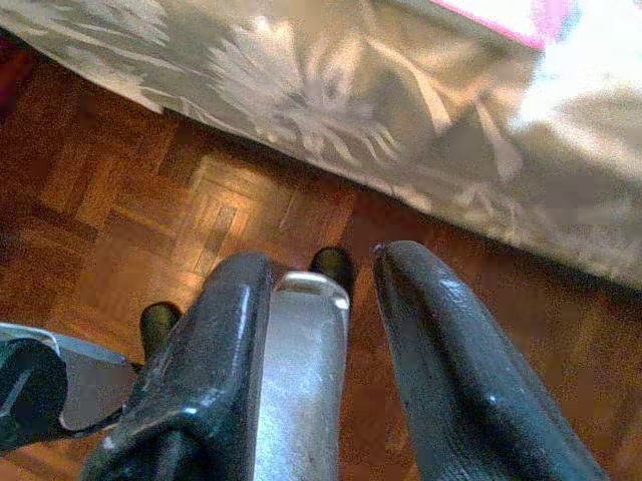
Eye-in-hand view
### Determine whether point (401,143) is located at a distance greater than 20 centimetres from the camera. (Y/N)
Y

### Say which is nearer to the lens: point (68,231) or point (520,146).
point (520,146)

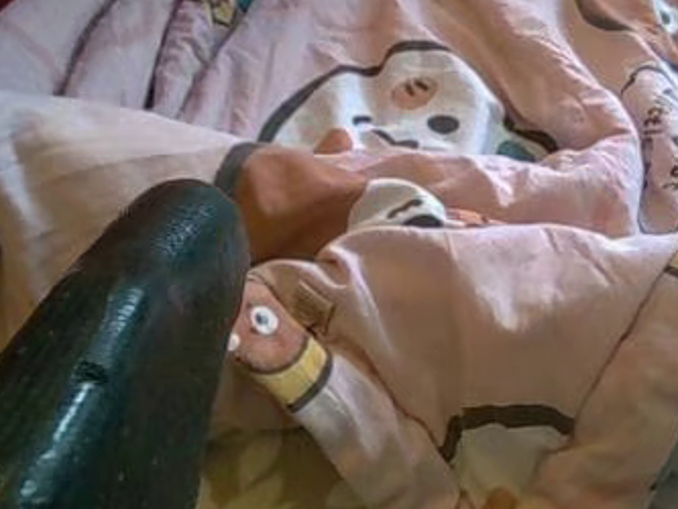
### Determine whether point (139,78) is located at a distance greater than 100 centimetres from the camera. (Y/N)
N

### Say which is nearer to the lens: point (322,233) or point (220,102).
point (322,233)

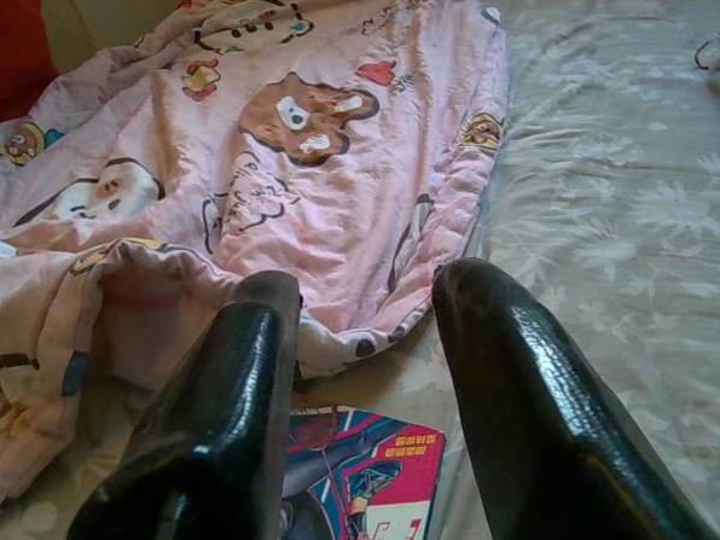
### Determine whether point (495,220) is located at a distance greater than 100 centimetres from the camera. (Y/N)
N

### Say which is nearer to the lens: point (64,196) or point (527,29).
point (64,196)

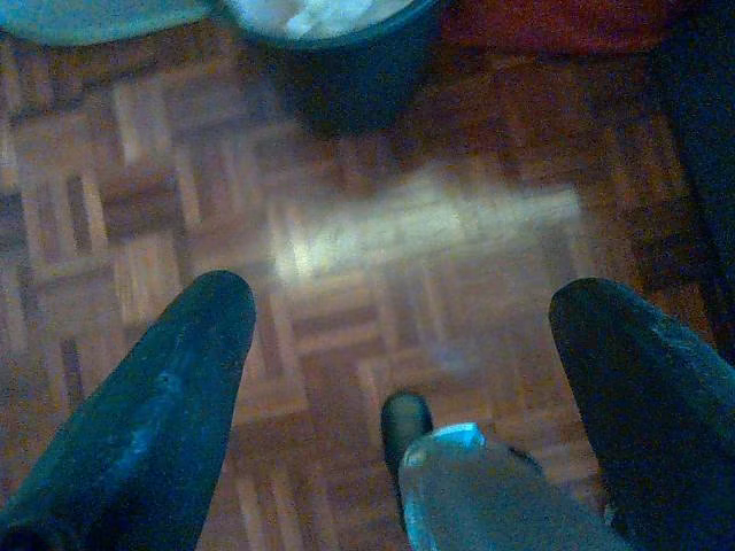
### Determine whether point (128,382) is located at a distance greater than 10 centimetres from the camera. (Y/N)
N

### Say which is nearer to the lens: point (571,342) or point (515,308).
point (571,342)

